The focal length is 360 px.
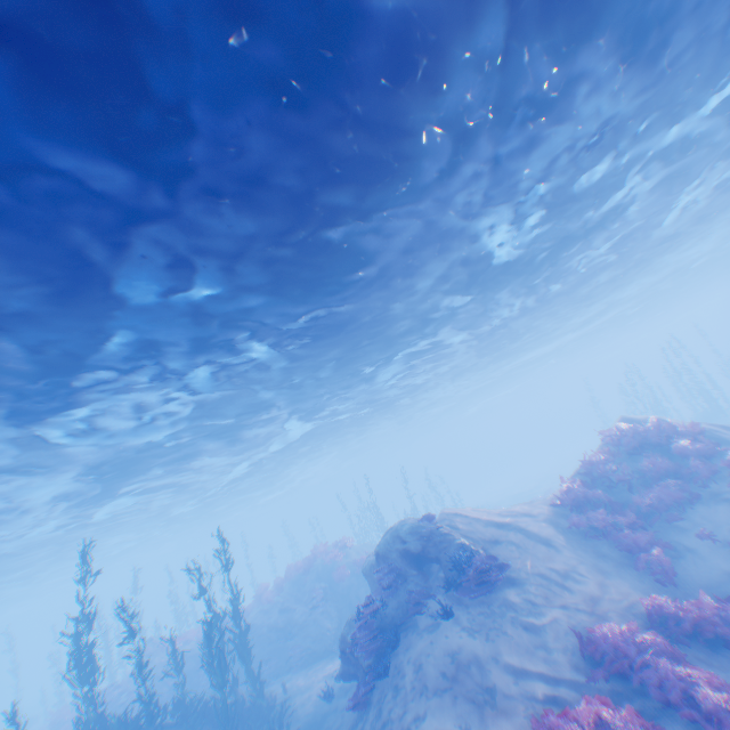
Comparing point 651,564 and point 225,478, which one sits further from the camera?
point 225,478

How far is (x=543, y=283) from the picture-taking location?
20.8 meters

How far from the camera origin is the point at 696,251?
28.6m

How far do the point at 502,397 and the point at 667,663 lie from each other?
2607 inches

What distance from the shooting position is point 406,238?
459 inches

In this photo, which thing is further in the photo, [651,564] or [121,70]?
[651,564]

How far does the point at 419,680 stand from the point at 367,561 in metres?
7.26

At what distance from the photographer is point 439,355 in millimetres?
25469

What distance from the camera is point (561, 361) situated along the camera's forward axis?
2231 inches

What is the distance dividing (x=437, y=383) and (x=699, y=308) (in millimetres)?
70032

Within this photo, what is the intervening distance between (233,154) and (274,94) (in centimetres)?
133

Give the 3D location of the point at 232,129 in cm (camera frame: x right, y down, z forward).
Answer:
(-238, -422, 655)

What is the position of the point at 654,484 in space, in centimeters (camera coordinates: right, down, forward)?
(1029, 424, 1299)

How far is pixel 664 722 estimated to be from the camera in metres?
6.68

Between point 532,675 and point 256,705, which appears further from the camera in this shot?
point 256,705

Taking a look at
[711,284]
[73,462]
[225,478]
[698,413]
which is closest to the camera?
[73,462]

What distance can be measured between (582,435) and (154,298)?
85.1m

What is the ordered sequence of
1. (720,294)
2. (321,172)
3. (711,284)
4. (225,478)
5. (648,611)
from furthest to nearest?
(720,294) → (711,284) → (225,478) → (648,611) → (321,172)

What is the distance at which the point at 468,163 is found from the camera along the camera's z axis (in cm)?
973

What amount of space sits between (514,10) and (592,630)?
13292 mm

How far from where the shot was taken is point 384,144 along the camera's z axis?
813 centimetres

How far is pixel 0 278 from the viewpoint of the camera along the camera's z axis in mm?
7309

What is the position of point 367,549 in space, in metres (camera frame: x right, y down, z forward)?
(0.21, 13.65, 27.05)
